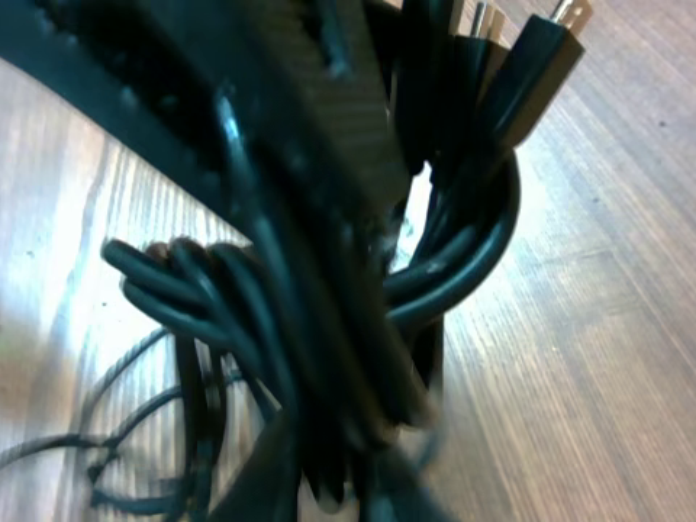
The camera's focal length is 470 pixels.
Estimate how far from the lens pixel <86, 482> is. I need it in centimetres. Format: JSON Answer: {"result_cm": 26.1}
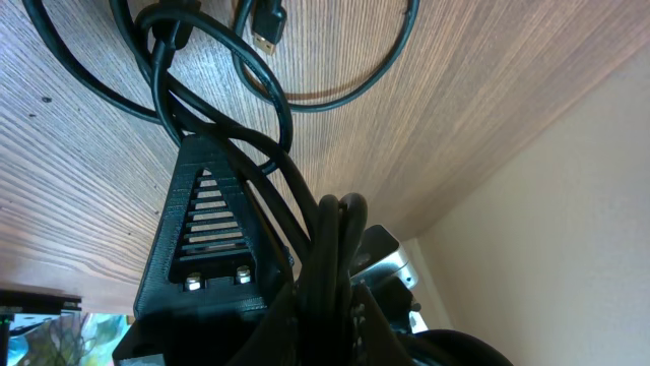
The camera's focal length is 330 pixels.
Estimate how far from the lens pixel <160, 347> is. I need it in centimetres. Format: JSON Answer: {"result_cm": 11.9}
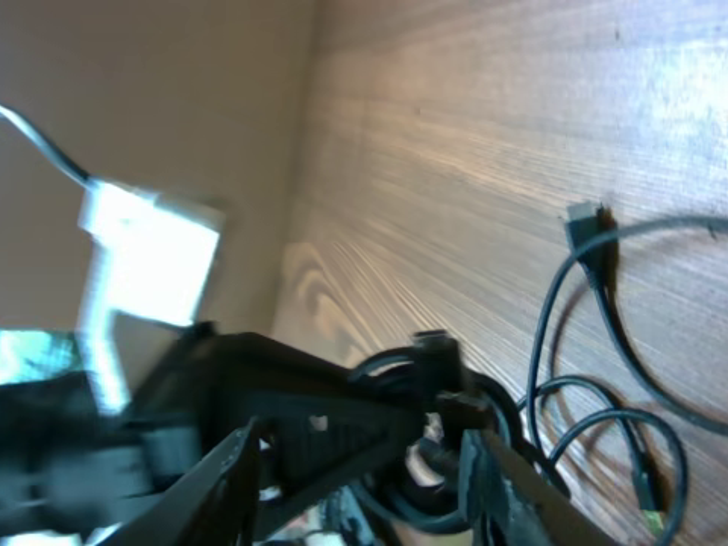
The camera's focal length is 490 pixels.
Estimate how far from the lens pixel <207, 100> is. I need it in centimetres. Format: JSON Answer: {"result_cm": 76.0}
